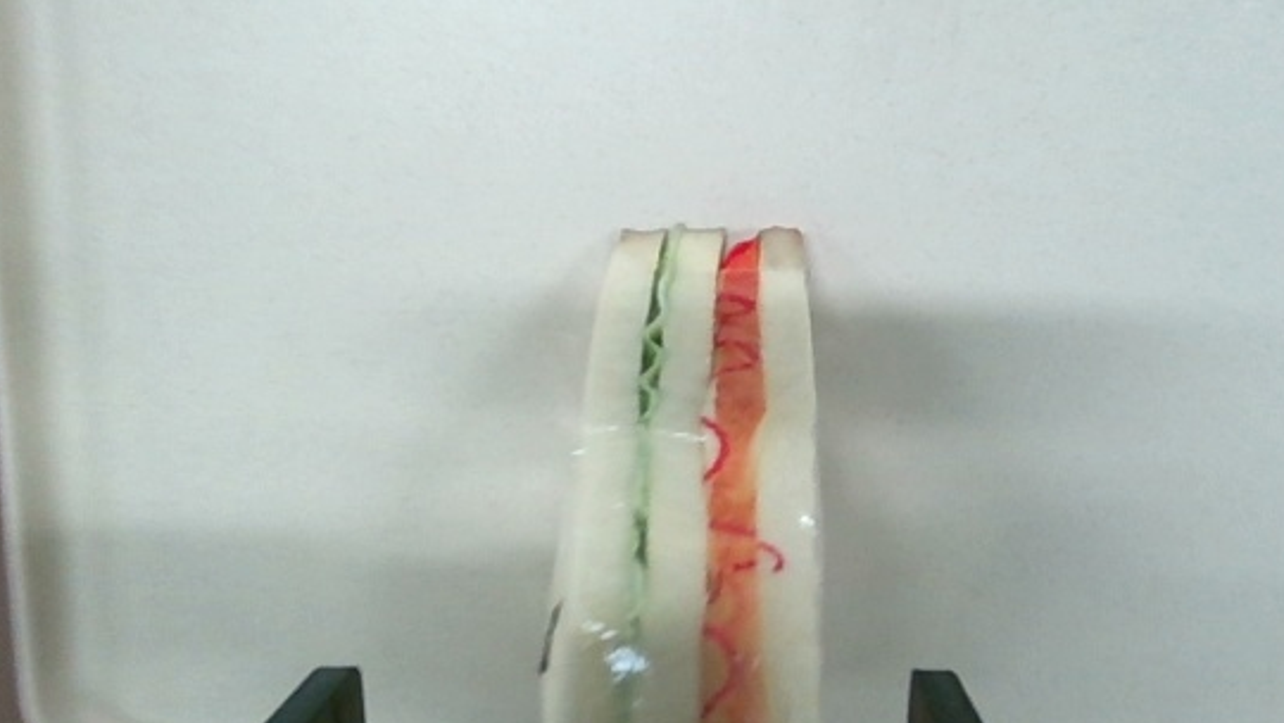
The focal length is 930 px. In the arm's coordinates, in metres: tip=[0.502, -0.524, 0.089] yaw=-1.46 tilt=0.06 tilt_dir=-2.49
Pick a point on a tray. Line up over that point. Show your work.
Tray: at (334, 79)
Spot straight below the gripper: (644, 683)
Offset right in the image ≈ -0.074 m
Offset up in the image ≈ 0.111 m
Image right, in the arm's axes = (cos(yaw), sin(yaw)) = (cos(-1.46), sin(-1.46)) = (0.111, -0.994)
Image up, in the arm's axes = (-sin(yaw), cos(yaw)) = (0.994, 0.111)
Move = offset right · image right + offset up · image up = -0.074 · (0.111, -0.994) + 0.111 · (0.994, 0.111) = (0.102, 0.086) m
Goal = tip + move = (0.502, -0.524) + (0.102, 0.086) = (0.604, -0.438) m
Distance to move = √(0.102² + 0.086²) = 0.133 m
Lined up already (within 0.02 m)? 0.133 ≥ 0.02, so no
